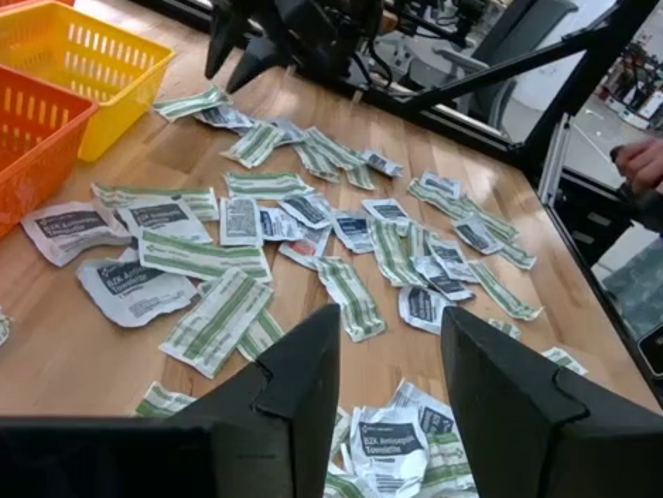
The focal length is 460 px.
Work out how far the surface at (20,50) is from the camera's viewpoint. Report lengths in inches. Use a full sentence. Along the camera's viewing axis, the surface at (20,50) is 15.3in out.
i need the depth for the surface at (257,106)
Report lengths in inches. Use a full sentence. The distance between the lens and the surface at (257,106) is 22.2in.
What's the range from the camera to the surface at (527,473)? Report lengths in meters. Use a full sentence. From where the picture was taken, the surface at (527,473) is about 0.065m away.
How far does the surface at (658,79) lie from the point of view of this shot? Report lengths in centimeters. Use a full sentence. In camera coordinates, the surface at (658,79) has a depth of 394.5cm.
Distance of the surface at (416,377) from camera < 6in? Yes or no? No
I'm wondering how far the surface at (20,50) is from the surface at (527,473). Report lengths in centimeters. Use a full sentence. The direct distance between the surface at (527,473) and the surface at (20,50) works out to 47.3cm.
